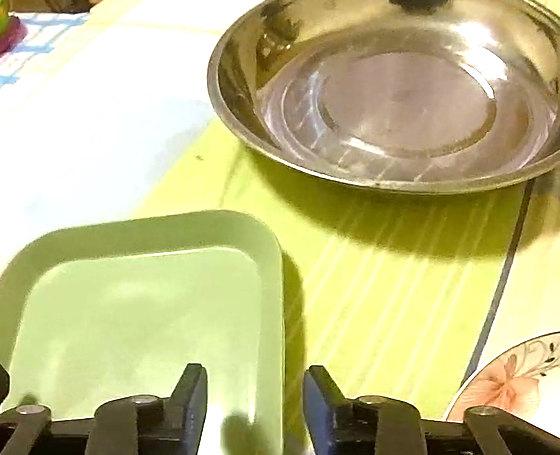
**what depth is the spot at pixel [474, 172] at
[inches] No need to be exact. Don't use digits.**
nine inches

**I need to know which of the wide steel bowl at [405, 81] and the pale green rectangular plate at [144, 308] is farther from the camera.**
the wide steel bowl

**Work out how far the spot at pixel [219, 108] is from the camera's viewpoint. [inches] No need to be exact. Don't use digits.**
ten inches

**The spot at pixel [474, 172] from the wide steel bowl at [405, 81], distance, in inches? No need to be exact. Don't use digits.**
three inches

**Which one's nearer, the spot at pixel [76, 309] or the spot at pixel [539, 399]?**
the spot at pixel [539, 399]

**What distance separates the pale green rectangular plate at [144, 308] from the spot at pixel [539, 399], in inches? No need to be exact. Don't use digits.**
seven inches

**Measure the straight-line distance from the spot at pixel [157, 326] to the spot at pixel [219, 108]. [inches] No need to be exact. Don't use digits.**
four inches

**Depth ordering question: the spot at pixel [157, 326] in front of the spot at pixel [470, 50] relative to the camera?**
yes

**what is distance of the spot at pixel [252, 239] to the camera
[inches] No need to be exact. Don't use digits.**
nine inches

